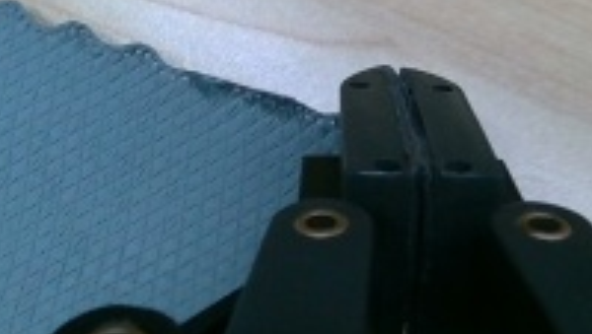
**Question:** How much farther into the scene does the spot at (x=1, y=7) lie than the spot at (x=259, y=267)?
**Answer:** Around 6.5 cm, I think.

**Question:** How much farther into the scene does the spot at (x=214, y=16) lie than the spot at (x=389, y=119)?
**Answer:** Around 4.3 cm, I think.

**Question:** what is distance of the spot at (x=190, y=223) to the camera
**Answer:** It's about 9.9 cm away.

**Question:** Depth of the spot at (x=19, y=261) from the viewer?
**Answer:** About 9.8 cm.

**Question:** Next, the distance between the spot at (x=25, y=69) and the spot at (x=259, y=267).
**Answer:** It comes to 6.6 cm.

**Question:** Can you tell how far the spot at (x=25, y=69) is from the camera?
**Answer:** 11.1 cm or so.

